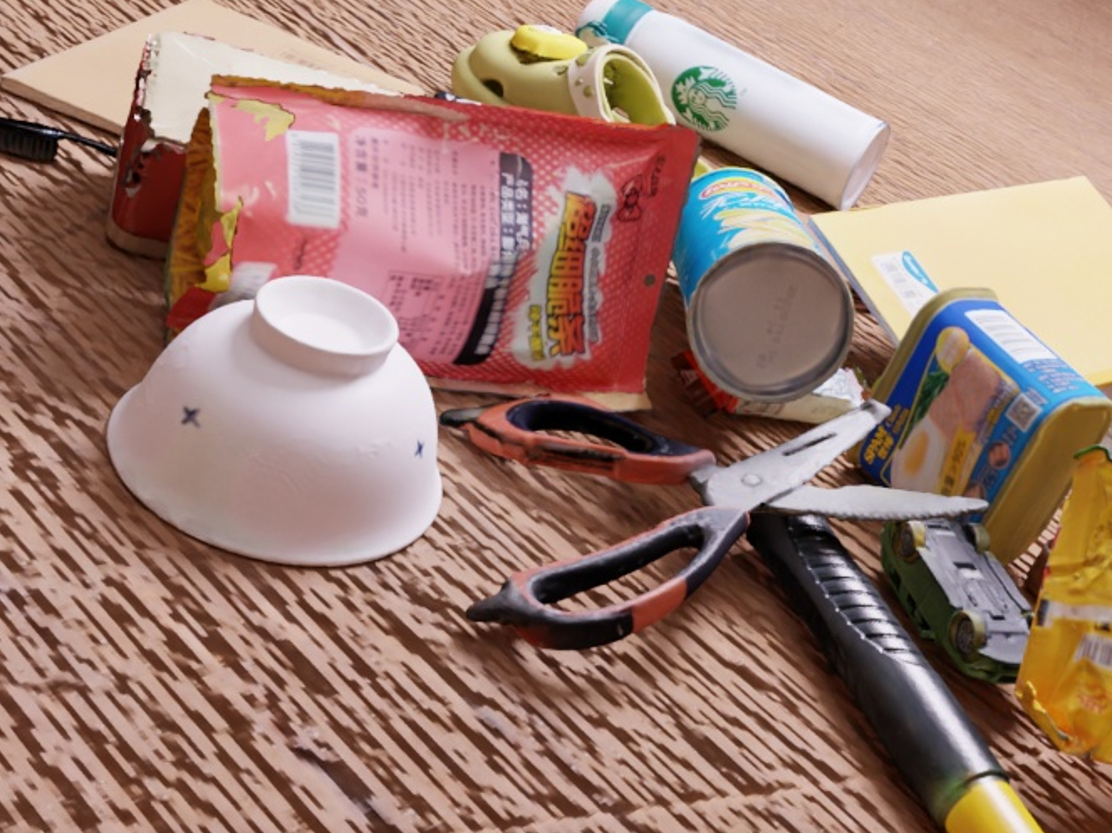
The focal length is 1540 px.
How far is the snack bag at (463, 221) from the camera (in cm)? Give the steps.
Edge pixels: (175, 214), (666, 275)
Real span across the view ≈ 20.2 cm
Apparent span = √((666 - 175)² + (275 - 214)²) = 495 px
Distance = focal length × real span / apparent span = 1540 × 20.2 / 495 = 62.8 cm
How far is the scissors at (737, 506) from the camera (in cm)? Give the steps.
Edge pixels: (445, 413), (985, 506)
Real span across the view ≈ 20.9 cm
Apparent span = √((985 - 445)² + (506 - 413)²) = 548 px
Distance = focal length × real span / apparent span = 1540 × 20.9 / 548 = 58.7 cm
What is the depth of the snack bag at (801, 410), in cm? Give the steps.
Edge pixels: (681, 380), (863, 400)
Real span across the view ≈ 8.7 cm
Apparent span = √((863 - 681)² + (400 - 380)²) = 183 px
Distance = focal length × real span / apparent span = 1540 × 8.7 / 183 = 73.2 cm
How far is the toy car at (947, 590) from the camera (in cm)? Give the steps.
Edge pixels: (907, 521), (1012, 682)
Real span across the view ≈ 7.7 cm
Apparent span = √((1012 - 907)² + (682 - 521)²) = 192 px
Distance = focal length × real span / apparent span = 1540 × 7.7 / 192 = 61.8 cm
